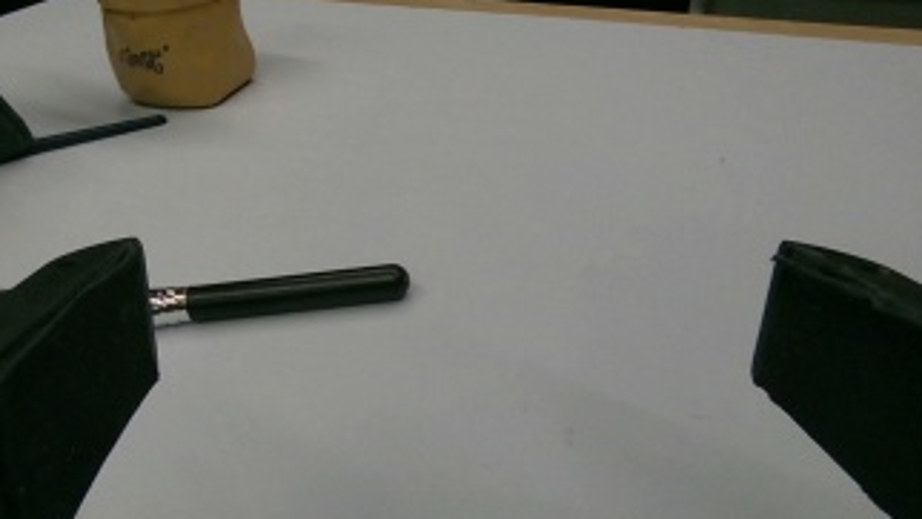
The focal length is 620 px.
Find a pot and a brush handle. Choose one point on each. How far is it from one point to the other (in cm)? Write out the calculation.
Pot: at (178, 27), depth: about 33.6 cm
Brush handle: at (284, 293), depth: about 20.5 cm
Gap in the image plane: about 15.5 cm
Depth gap = 33.6 - 20.5 = 13.1 cm
Straight-line distance = sqrt(gap in the image plane^2 + depth gap^2) = sqrt(15.5^2 + 13.1^2) = 20.3 cm
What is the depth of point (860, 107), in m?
0.29
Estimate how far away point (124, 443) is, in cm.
17.4
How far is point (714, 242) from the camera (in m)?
0.22
